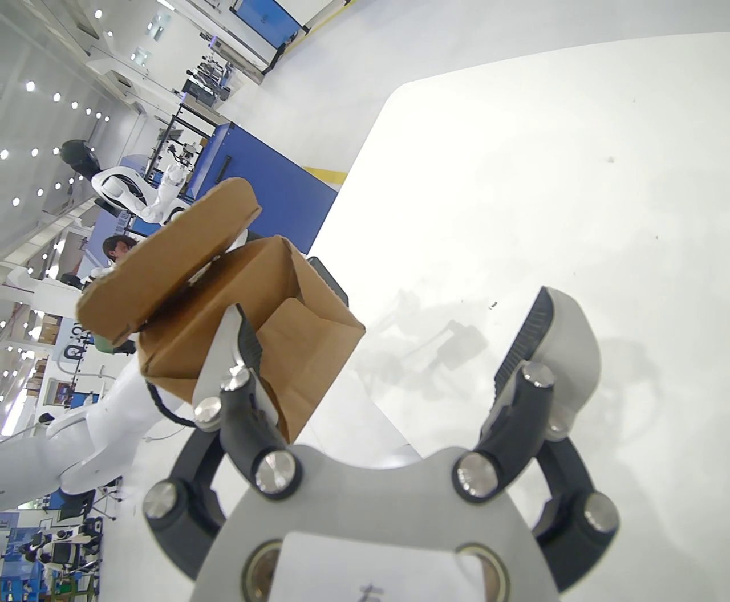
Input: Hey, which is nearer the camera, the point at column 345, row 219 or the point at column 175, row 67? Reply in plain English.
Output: The point at column 345, row 219 is in front.
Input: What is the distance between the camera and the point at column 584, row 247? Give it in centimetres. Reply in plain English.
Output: About 29.5 centimeters.
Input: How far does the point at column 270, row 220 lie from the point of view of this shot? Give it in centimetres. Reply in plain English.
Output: 143.7 centimeters, roughly.
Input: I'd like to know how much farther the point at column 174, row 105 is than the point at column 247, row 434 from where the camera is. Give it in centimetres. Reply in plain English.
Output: Around 472.3 centimeters deeper.
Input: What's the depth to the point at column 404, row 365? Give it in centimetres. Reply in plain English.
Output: It's roughly 39.2 centimeters from the lens.
